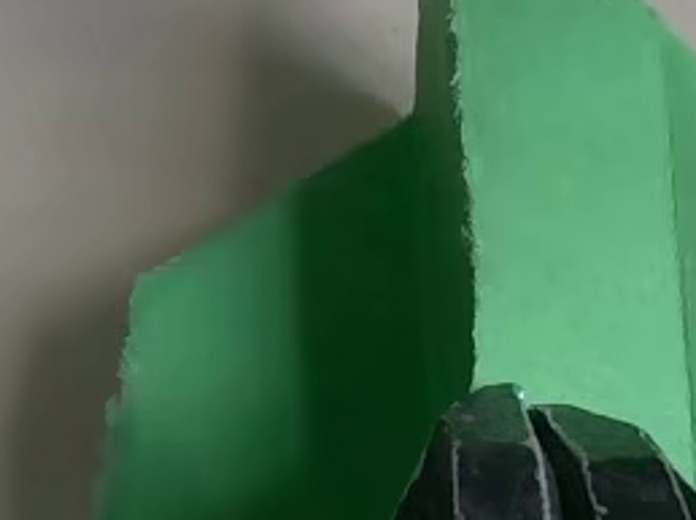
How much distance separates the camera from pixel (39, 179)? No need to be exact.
Approximately 16 cm.
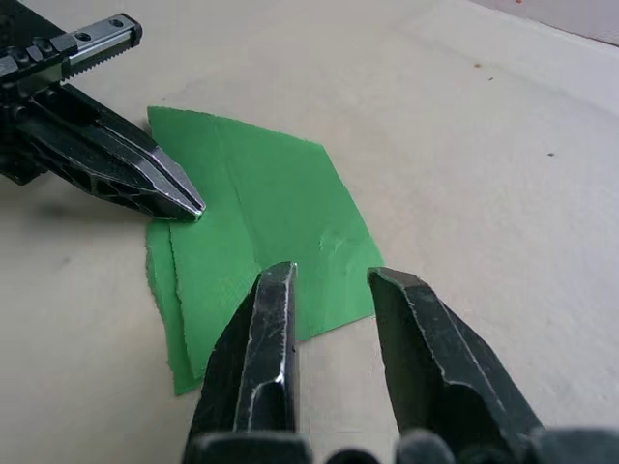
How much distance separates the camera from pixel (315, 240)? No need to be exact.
Approximately 16 cm.
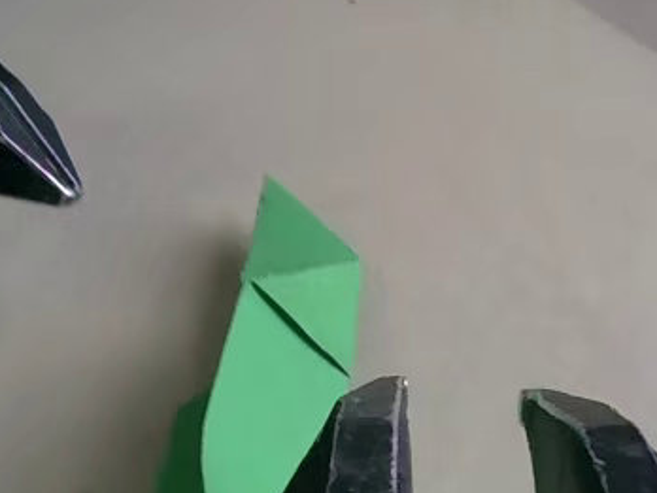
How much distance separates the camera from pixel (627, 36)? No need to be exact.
Approximately 32 cm.
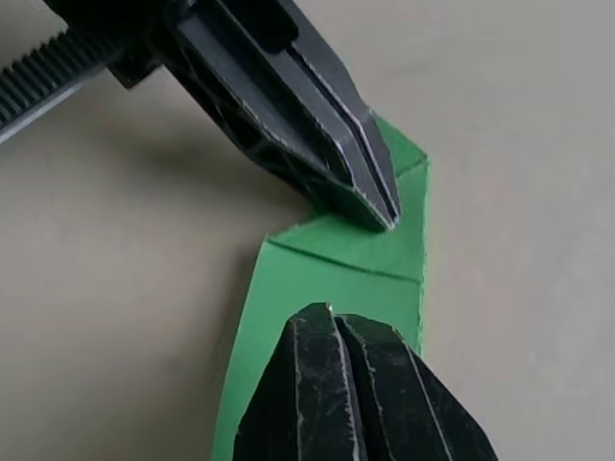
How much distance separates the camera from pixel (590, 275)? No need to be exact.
Approximately 17 cm.
